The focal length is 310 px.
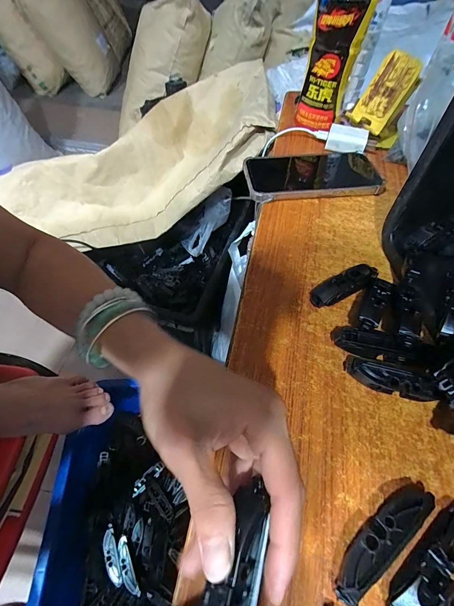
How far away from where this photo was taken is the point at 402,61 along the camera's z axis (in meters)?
0.395

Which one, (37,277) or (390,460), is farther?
(37,277)

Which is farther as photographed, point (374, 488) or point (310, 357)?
point (310, 357)

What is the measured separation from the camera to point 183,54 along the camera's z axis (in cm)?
121.3

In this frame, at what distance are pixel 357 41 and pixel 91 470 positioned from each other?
765mm

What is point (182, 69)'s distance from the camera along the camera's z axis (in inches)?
49.27

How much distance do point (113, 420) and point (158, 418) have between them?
525 millimetres

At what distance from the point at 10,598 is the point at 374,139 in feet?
3.420

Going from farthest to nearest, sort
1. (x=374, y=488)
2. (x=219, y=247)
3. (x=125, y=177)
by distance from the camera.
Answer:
1. (x=219, y=247)
2. (x=125, y=177)
3. (x=374, y=488)

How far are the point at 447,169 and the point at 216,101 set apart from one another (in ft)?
1.999

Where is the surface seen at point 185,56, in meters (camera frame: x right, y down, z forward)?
(-0.160, -0.958, 1.217)

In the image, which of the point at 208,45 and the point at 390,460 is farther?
the point at 208,45

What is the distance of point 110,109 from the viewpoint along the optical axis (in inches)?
74.65

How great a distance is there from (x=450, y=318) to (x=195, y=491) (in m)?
0.235

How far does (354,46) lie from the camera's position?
1.251 ft

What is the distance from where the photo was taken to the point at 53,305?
275mm

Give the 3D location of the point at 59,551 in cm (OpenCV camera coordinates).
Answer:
(-26.8, 39.9, 48.5)

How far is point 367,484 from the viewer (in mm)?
200

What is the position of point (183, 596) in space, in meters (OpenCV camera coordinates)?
(-0.024, 0.162, 0.165)

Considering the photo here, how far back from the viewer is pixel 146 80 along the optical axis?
124.7cm

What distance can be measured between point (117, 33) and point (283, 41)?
1597 mm

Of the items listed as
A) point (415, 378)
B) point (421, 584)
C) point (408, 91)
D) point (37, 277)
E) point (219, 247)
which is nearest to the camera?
point (421, 584)

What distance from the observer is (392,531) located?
172mm
